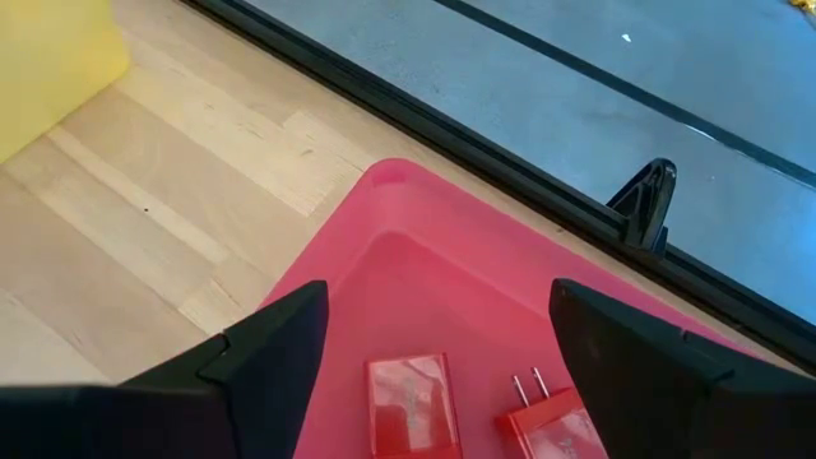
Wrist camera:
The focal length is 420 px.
Q1. Report the horizontal and vertical correction that brings the gripper in line with the red plug adapter seen at x=412, y=415.
A1. Left by 0.8 cm, down by 10.4 cm.

Q2. gap between jaw tips and the red tray seen at x=440, y=272?
A2. Approx. 16.3 cm.

Q3. Robot, how far forward along the gripper's pointing direction is the red plug adapter seen at x=412, y=415 from your fingertips?
A3. Approx. 6.5 cm.

